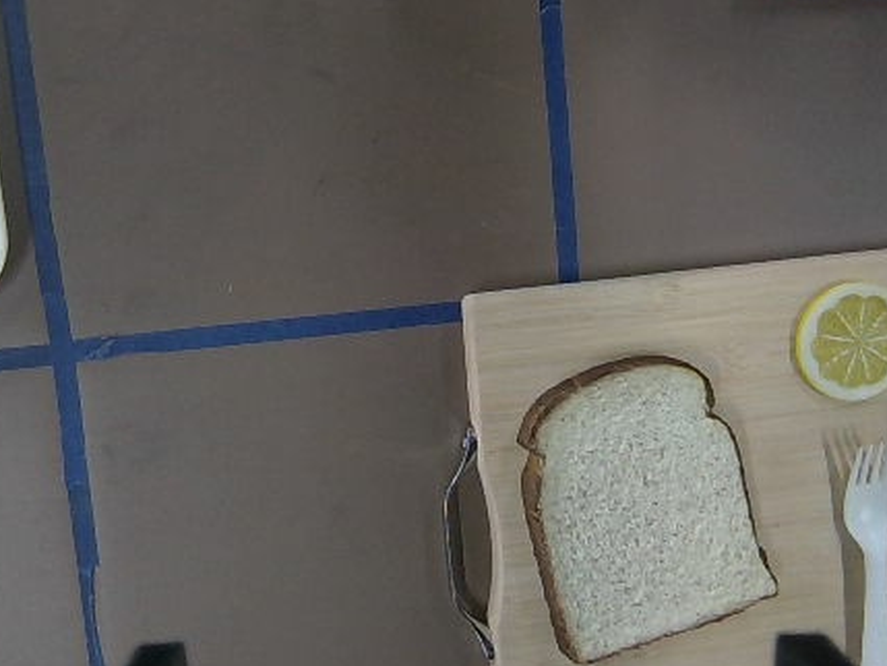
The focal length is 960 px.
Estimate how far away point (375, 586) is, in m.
0.466
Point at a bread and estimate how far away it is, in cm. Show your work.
Location: (635, 497)
Edges: (597, 368), (672, 633)
Apparent size = sqrt((672 - 597)^2 + (633 - 368)^2) = 275 px
Actual size: about 13.6 cm
Distance from the camera = focal length * actual size / apparent size = 960 * 13.6 / 275 = 47.5 cm
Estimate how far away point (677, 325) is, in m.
0.456
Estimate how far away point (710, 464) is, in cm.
46.1
